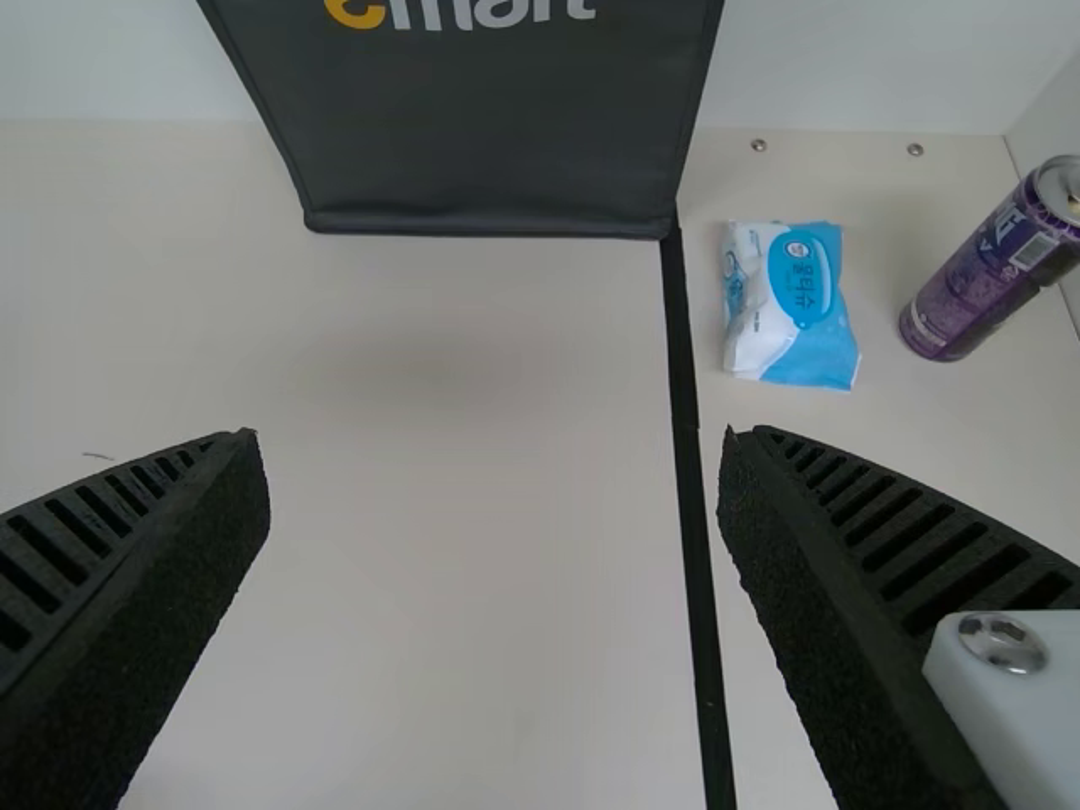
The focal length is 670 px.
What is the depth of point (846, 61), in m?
0.54
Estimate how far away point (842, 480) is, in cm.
9.5
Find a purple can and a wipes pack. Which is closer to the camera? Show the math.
Purple can: at (998, 262), depth ~ 40.3 cm
Wipes pack: at (790, 306), depth ~ 45.3 cm
Compare the depths: 40.3 < 45.3
Closer to the camera: purple can
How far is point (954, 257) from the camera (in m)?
0.44
